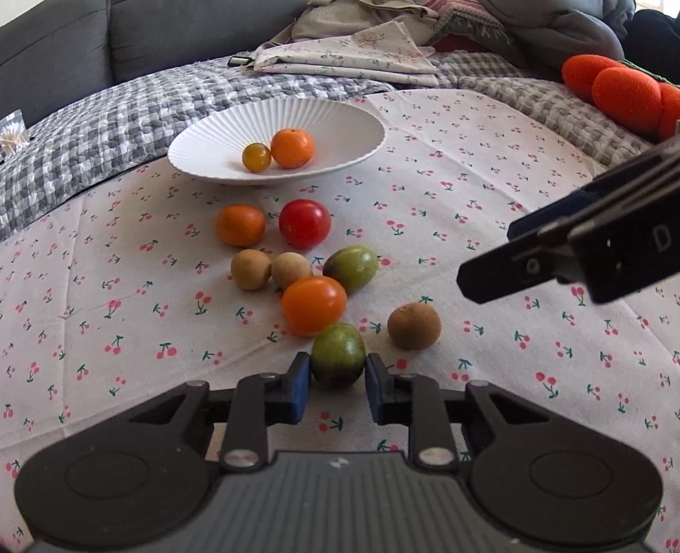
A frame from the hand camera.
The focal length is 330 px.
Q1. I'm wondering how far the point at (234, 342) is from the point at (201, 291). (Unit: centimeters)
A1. 5.2 cm

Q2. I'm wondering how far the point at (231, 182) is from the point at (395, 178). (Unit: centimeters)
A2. 15.7 cm

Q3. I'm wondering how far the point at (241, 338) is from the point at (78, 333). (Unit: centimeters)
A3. 13.7 cm

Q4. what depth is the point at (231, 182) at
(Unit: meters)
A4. 0.233 m

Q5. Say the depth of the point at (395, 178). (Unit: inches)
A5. 12.2 in

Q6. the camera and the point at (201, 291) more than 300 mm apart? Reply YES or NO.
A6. NO

